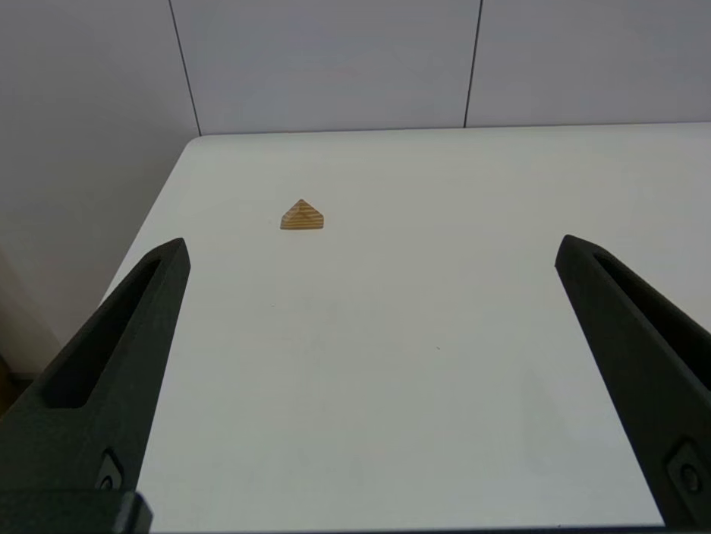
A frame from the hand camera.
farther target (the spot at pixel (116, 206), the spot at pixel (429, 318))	the spot at pixel (116, 206)
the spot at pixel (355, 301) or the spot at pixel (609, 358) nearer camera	the spot at pixel (609, 358)
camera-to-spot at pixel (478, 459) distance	337 mm
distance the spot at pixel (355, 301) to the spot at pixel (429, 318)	69 mm
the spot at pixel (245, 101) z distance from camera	703 mm
